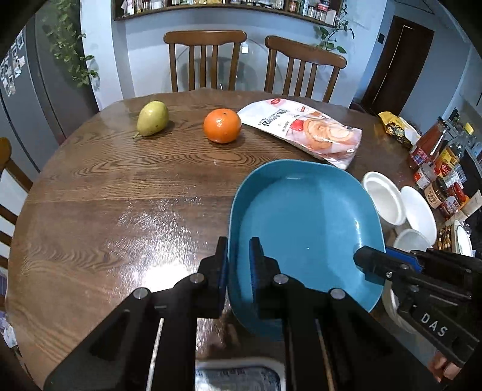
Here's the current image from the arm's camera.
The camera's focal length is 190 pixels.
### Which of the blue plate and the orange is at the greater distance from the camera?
The orange.

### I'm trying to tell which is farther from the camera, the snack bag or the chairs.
The chairs.

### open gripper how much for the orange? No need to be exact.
6 cm.

